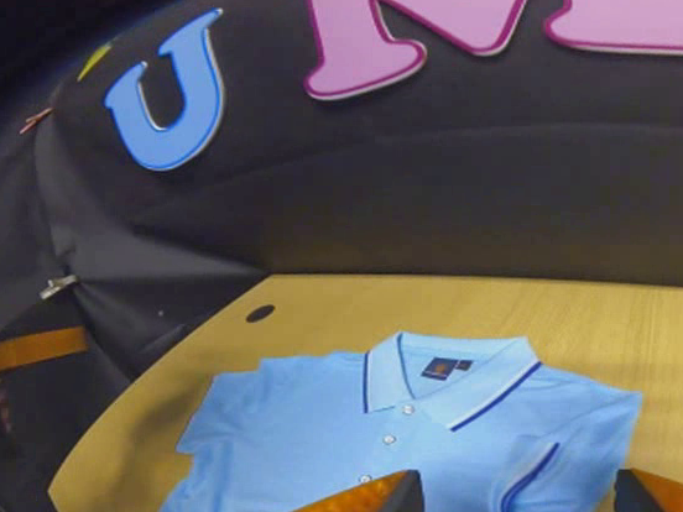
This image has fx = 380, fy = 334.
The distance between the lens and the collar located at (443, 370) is 320 mm.
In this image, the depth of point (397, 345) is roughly 378 mm.
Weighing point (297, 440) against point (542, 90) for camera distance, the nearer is point (542, 90).
